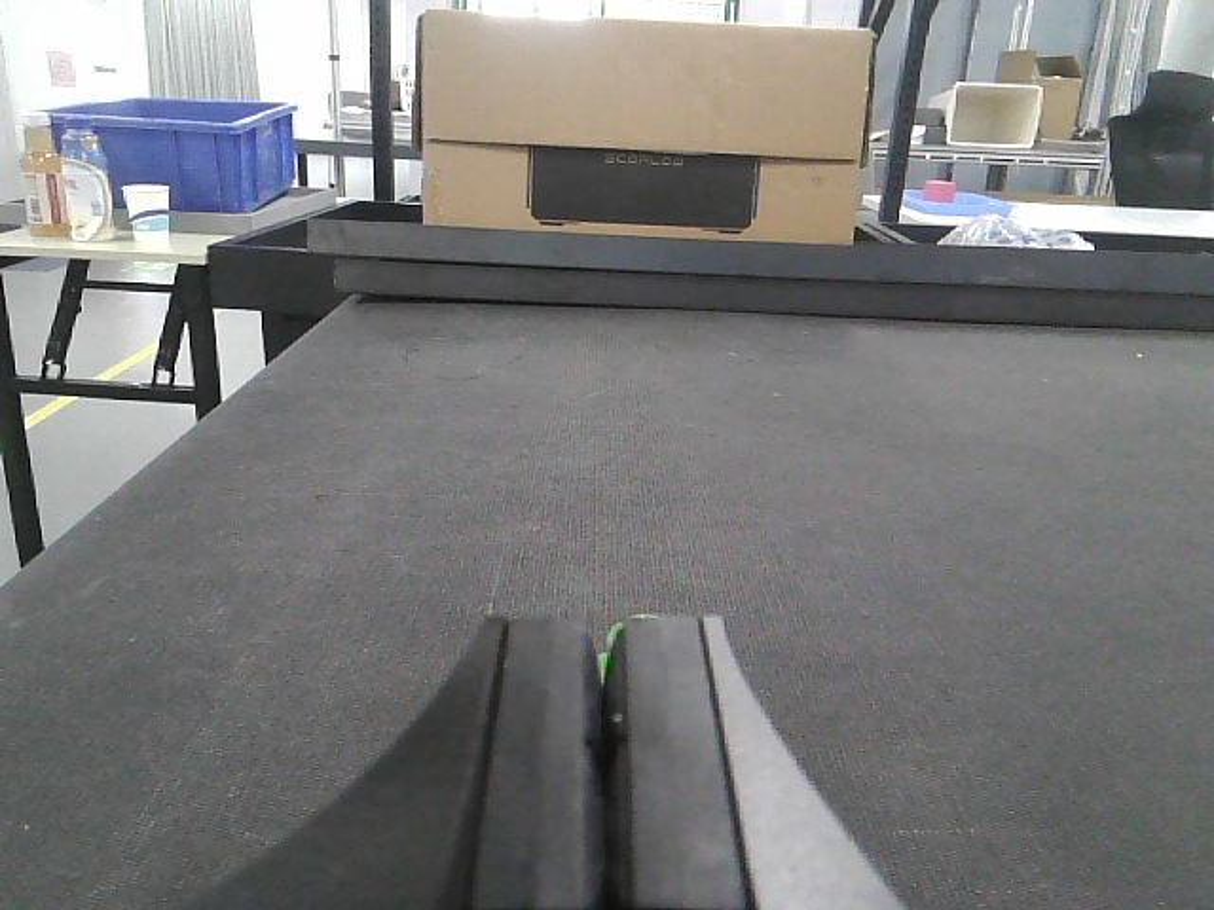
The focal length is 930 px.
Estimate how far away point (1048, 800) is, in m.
0.324
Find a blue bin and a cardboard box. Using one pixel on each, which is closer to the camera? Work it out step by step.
Blue bin: at (181, 154), depth ≈ 165.6 cm
Cardboard box: at (645, 124), depth ≈ 98.7 cm
Compare the depths: 98.7 < 165.6
Closer to the camera: cardboard box
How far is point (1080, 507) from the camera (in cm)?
56.6
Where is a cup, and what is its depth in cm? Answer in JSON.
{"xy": [148, 213], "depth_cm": 156.5}
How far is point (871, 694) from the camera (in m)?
0.378
